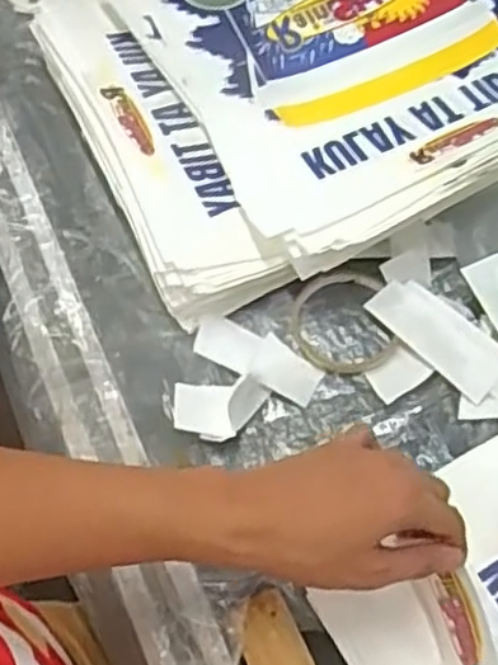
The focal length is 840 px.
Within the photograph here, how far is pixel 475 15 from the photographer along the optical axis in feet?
2.359

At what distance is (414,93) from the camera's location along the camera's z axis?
68.9cm

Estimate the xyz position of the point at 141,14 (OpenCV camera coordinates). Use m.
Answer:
(-0.097, -0.289, 0.741)

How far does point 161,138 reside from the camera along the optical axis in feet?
2.253

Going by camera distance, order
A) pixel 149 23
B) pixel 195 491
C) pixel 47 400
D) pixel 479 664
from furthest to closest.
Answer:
pixel 149 23 → pixel 47 400 → pixel 479 664 → pixel 195 491

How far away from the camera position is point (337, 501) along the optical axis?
0.467 m

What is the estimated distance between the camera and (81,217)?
2.318 feet

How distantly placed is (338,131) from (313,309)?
14.6cm

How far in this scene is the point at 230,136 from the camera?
0.684m

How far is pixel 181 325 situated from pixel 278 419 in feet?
0.351

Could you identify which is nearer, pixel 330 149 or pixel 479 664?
pixel 479 664

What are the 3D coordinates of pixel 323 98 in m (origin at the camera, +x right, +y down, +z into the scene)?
(0.062, -0.195, 0.690)

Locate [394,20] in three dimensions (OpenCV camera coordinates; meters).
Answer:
(0.128, -0.276, 0.729)

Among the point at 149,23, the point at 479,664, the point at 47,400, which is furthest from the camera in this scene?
the point at 149,23

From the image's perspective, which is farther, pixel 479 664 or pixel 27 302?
pixel 27 302

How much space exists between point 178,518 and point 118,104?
0.384m

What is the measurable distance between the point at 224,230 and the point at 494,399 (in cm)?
23.5

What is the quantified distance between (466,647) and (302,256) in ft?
0.923

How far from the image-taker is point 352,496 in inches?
18.46

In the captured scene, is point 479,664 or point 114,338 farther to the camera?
point 114,338

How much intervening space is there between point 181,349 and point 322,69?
0.270 meters

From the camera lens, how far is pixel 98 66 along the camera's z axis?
2.345ft

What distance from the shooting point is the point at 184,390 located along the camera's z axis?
0.632m
